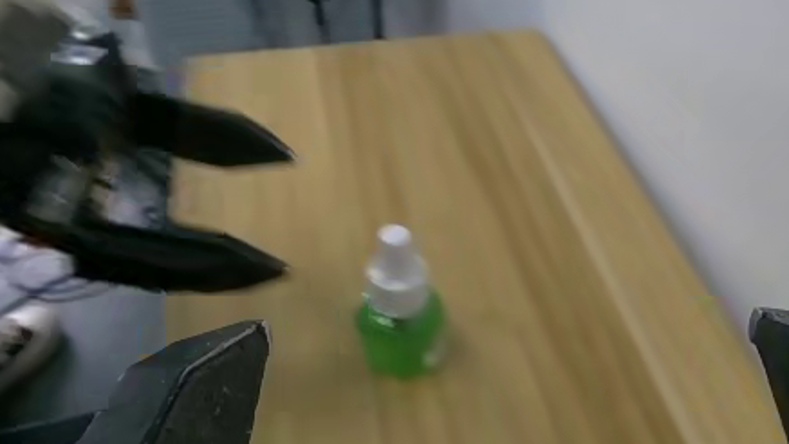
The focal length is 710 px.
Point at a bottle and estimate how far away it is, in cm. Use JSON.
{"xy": [401, 313], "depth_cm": 32.4}
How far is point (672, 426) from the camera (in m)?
0.327
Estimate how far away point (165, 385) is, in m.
0.076
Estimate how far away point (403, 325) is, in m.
0.327
